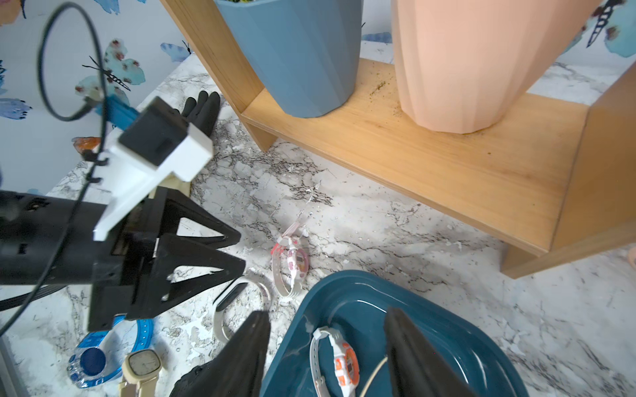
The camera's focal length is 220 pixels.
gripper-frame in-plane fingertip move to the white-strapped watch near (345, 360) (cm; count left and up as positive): [-2, -12]
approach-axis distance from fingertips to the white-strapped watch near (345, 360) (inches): 2
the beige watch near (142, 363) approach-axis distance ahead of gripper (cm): 8
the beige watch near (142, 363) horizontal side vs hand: left
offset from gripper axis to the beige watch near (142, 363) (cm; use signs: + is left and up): [19, -17]
